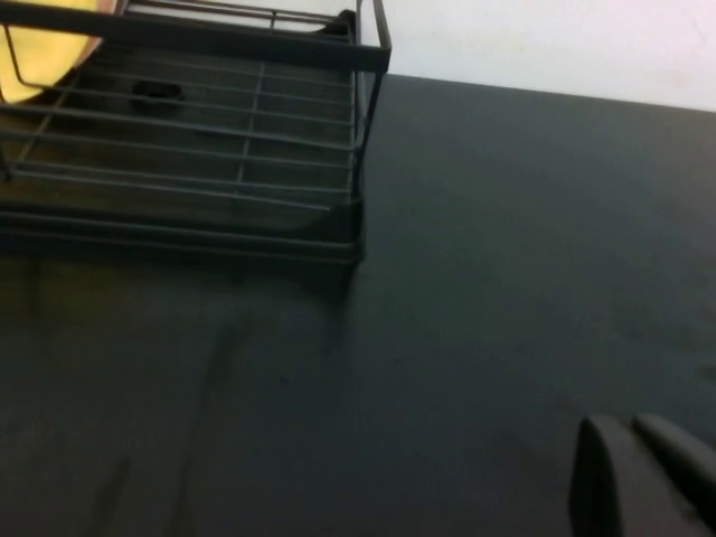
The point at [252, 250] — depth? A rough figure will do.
414 mm
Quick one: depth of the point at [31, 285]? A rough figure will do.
371 mm
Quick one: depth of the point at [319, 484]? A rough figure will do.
309 mm
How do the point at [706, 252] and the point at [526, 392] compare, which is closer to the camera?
the point at [526, 392]
